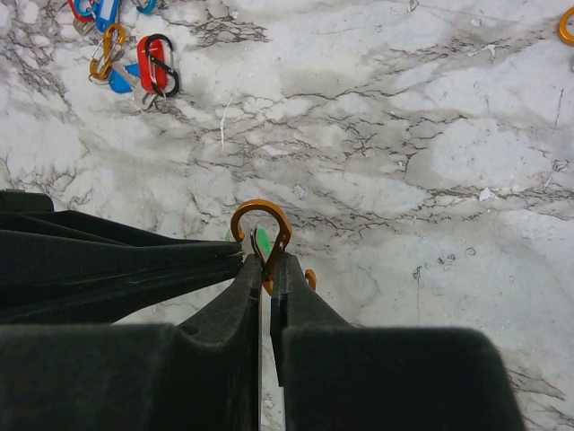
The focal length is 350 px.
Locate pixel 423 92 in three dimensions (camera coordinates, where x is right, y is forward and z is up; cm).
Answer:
(8.9, 23.1, 8.2)

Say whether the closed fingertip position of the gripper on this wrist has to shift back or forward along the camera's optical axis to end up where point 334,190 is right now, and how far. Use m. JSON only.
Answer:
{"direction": "forward", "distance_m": 0.103}

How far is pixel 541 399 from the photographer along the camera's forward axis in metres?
0.215

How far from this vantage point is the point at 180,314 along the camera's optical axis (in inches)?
11.67

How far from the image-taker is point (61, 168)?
0.335 metres

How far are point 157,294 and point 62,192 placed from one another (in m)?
0.286

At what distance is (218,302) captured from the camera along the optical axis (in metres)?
0.092

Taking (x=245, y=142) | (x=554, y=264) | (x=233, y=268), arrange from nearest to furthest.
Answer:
(x=233, y=268) → (x=554, y=264) → (x=245, y=142)

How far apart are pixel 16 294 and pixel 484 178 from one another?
239mm

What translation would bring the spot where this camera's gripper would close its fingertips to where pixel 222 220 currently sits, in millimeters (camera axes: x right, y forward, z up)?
(-45, 132, 16)

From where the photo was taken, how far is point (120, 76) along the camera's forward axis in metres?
0.306

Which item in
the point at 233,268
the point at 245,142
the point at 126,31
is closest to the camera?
the point at 233,268

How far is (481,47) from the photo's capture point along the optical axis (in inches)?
8.66

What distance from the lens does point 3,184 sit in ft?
1.185

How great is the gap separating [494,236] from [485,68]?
0.346 ft

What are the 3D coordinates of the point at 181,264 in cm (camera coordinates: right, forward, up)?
(-3.7, 12.2, -1.6)

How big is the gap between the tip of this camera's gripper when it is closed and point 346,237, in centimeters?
11.2

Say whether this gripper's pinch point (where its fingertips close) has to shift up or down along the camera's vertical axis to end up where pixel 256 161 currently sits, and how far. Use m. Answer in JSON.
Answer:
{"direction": "up", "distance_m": 0.061}

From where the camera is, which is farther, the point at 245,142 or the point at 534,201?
the point at 245,142

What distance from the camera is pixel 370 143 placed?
0.798 feet

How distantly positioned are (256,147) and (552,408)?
0.848 feet

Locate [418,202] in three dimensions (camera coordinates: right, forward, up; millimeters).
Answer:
(86, 235, 10)

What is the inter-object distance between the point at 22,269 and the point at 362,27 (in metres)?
0.241

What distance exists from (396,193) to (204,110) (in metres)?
0.164

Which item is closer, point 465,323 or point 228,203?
point 465,323

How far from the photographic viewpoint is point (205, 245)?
127 millimetres
